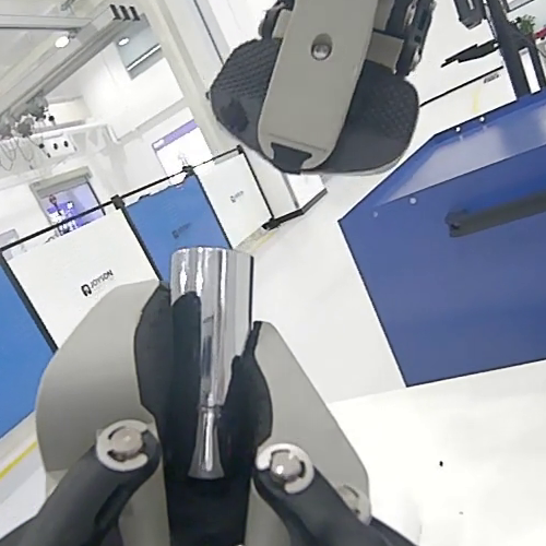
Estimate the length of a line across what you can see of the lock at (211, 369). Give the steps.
Real span ≈ 5.1 cm
Endpoints: (211, 247), (211, 479)
Span in the image = 479 - 247 = 232 px
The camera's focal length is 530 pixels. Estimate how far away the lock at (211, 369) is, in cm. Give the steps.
Distance = focal length × real span / span in the image = 530 × 5.1 / 232 = 11.7 cm
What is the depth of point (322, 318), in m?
2.95
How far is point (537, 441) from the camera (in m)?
0.47
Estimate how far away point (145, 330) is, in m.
0.11
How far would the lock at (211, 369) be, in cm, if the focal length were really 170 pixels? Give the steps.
Distance = focal length × real span / span in the image = 170 × 5.1 / 232 = 3.7 cm
